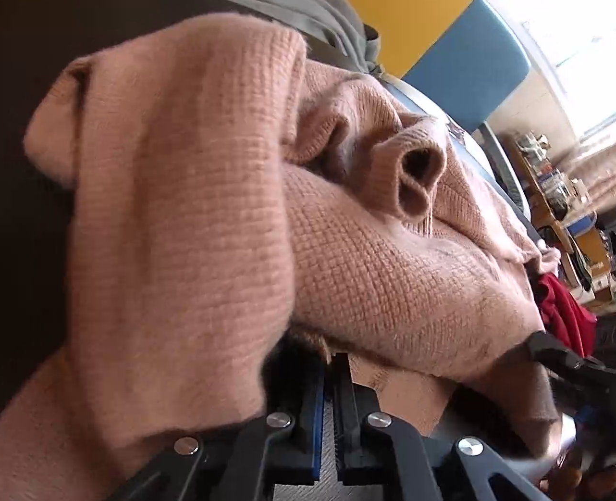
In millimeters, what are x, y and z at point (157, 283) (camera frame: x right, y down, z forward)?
(-41, 8, 72)

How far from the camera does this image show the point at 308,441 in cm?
6.8

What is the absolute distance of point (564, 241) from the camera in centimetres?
108.5

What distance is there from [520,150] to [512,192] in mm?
616

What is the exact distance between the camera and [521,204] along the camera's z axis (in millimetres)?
726

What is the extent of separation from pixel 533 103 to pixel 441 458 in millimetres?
1663

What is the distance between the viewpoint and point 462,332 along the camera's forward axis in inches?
4.96

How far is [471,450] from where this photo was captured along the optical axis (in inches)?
2.14

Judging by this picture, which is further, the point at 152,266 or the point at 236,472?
the point at 152,266

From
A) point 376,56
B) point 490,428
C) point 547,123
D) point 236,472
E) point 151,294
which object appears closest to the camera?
point 236,472

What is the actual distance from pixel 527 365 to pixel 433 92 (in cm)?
98.0

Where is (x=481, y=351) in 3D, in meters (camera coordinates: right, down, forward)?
(0.096, 0.054, 0.137)

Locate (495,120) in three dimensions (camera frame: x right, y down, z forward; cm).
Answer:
(92.4, -68.6, 117.6)

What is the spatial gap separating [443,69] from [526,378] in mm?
992

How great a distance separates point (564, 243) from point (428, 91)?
3.453 feet

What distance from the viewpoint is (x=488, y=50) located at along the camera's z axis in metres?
0.705

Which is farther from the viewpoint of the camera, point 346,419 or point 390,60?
point 390,60

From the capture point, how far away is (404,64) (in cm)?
78.3

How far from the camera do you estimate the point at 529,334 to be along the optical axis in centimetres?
14.6

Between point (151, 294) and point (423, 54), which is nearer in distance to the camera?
point (151, 294)

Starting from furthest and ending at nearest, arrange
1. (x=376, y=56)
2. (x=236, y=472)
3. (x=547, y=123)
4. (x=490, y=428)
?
(x=547, y=123) > (x=376, y=56) > (x=490, y=428) > (x=236, y=472)

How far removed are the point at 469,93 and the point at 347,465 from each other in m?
1.140

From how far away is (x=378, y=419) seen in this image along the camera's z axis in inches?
2.78
